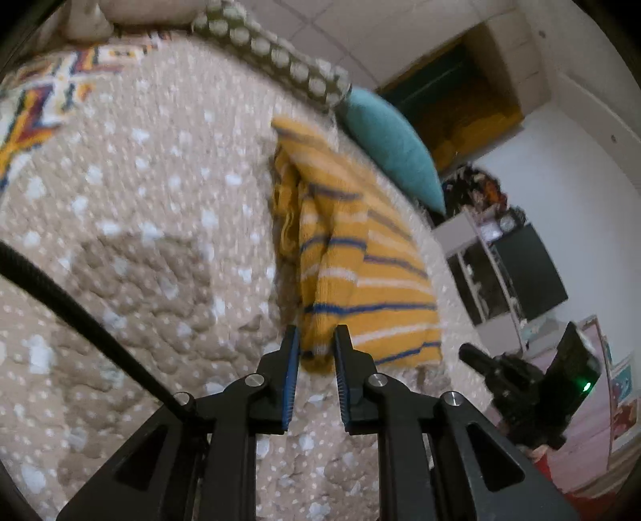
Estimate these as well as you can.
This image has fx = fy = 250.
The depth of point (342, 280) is 14.3 cm.
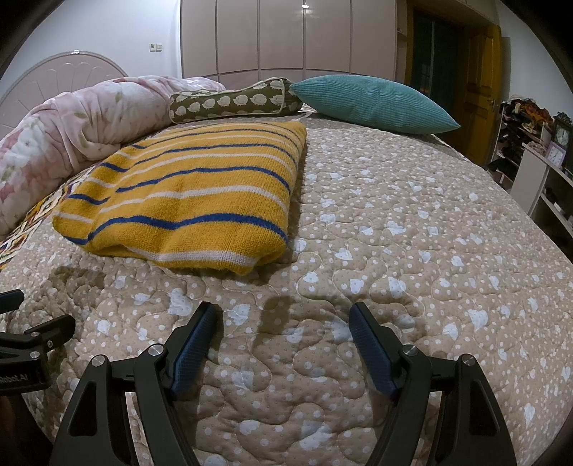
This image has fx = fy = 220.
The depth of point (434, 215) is 18.1 cm.
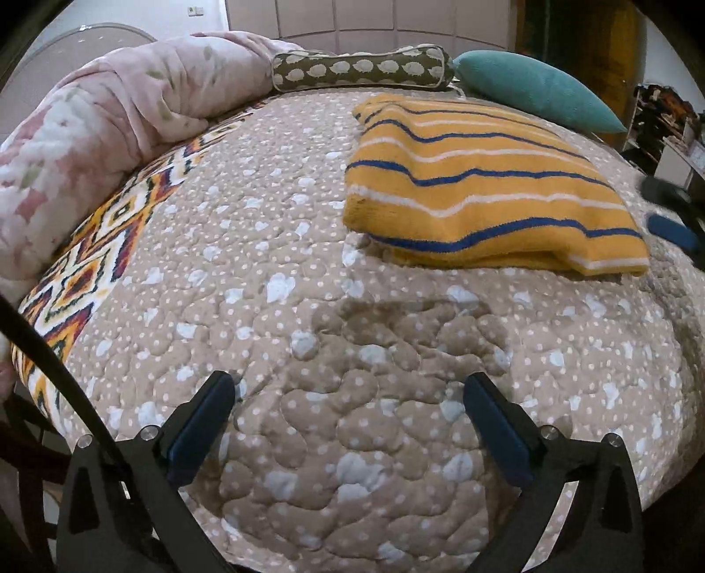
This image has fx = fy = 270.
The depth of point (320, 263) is 15.2 cm.
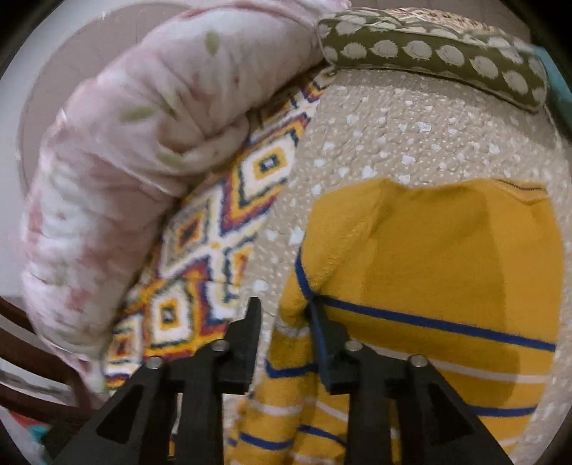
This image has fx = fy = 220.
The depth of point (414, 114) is 20.4 cm.
